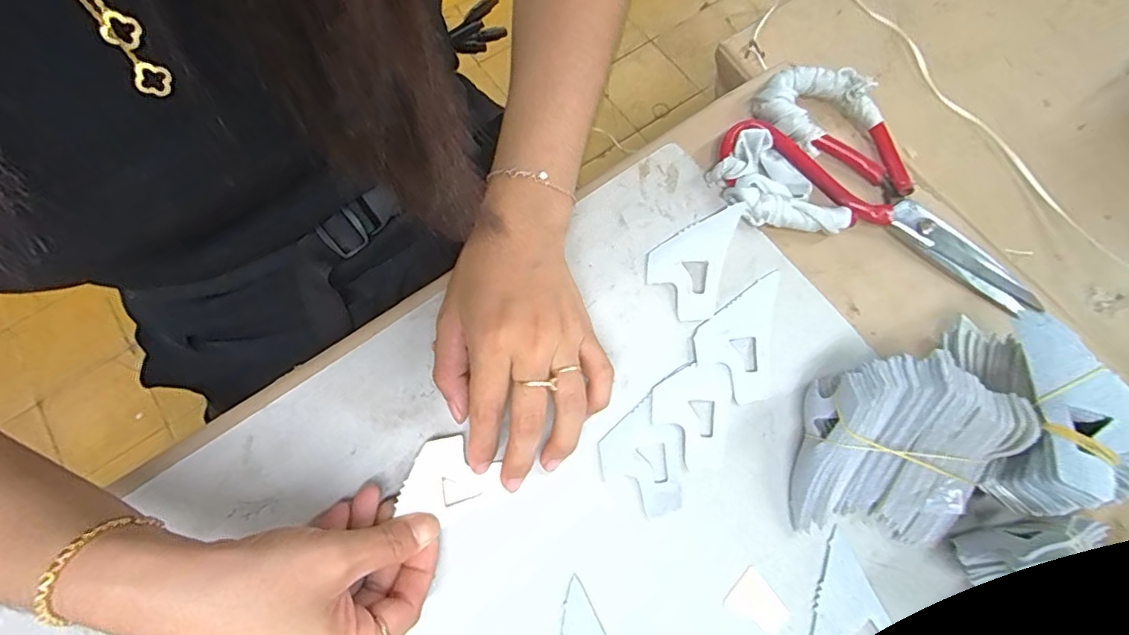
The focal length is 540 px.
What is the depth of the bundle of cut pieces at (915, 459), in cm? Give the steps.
Endpoints: (802, 438), (1039, 438)
True span ≈ 12.0 cm
Span in pixels = 1039 - 802 = 237 px
Depth = focal length * true span / span in pixels = 540 * 12.0 / 237 = 27.3 cm
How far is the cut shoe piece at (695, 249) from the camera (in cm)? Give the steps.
Endpoints: (729, 205), (694, 322)
True span ≈ 7.6 cm
Span in pixels = sqrt((729 - 694)^2 + (322 - 205)^2) = 122 px
Depth = focal length * true span / span in pixels = 540 * 7.6 / 122 = 33.6 cm
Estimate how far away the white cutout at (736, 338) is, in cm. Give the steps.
Endpoints: (759, 278), (748, 404)
True span ≈ 7.5 cm
Span in pixels = sqrt((759 - 748)^2 + (404 - 278)^2) = 126 px
Depth = focal length * true span / span in pixels = 540 * 7.5 / 126 = 32.1 cm
